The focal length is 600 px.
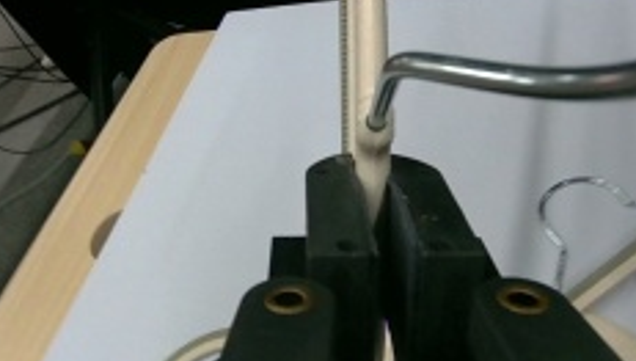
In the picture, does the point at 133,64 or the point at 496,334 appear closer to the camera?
the point at 496,334

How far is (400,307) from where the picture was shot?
8.5 centimetres

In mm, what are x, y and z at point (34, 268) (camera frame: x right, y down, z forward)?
(-228, 71, 482)

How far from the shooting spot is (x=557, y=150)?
366 mm

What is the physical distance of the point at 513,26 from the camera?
44.3cm

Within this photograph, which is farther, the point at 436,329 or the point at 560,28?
the point at 560,28

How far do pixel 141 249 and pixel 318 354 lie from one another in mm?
388

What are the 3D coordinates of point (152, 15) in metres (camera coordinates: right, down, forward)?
(-0.357, -0.358, 1.283)

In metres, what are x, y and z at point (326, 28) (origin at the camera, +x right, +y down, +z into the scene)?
(0.007, -0.131, 0.512)

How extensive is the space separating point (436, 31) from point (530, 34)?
71mm

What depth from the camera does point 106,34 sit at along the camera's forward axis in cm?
130.5

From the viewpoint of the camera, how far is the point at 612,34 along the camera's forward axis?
15.98 inches

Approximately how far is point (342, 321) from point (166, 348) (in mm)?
319

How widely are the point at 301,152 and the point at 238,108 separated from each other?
8.3 cm

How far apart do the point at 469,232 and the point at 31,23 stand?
137.6cm

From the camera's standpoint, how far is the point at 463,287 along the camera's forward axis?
78 mm

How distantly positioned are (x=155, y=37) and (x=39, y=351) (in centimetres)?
104.4

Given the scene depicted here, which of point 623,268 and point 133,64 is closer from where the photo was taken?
point 623,268

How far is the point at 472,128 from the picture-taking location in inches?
15.67

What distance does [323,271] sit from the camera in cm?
7.9

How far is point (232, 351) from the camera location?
6.3 cm

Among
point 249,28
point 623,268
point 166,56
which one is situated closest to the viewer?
point 623,268

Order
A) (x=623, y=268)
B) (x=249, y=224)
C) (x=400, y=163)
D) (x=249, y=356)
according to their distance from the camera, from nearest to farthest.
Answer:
(x=249, y=356) < (x=400, y=163) < (x=623, y=268) < (x=249, y=224)
